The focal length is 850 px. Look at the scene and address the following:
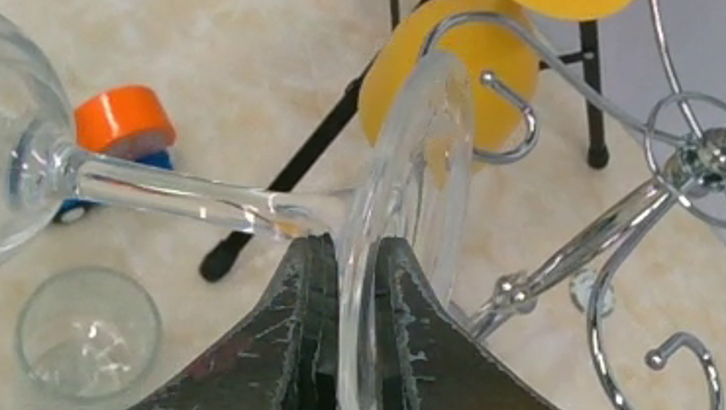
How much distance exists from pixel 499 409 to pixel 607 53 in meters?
0.715

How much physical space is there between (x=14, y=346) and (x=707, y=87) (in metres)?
0.553

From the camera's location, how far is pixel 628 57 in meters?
0.732

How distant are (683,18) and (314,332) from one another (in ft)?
2.150

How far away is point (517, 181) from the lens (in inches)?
27.31

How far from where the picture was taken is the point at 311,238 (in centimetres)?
14.7

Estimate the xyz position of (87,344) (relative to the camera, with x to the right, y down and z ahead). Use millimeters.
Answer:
(-166, 83, 520)

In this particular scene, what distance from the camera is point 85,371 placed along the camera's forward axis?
1.674ft

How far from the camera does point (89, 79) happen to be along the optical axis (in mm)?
597

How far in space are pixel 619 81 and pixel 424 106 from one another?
641mm

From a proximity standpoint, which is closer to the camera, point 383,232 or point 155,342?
point 383,232

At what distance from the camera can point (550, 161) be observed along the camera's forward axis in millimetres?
716

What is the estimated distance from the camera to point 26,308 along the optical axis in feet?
1.667

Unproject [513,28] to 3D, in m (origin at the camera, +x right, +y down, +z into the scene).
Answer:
(0.066, -0.077, 0.365)

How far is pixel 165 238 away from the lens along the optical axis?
1.865ft

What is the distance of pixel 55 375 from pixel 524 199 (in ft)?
1.236

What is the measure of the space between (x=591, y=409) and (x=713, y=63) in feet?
0.961

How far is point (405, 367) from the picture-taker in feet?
0.300

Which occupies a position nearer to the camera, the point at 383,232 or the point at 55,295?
the point at 383,232

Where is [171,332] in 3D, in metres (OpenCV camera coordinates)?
(-0.120, 0.079, 0.542)
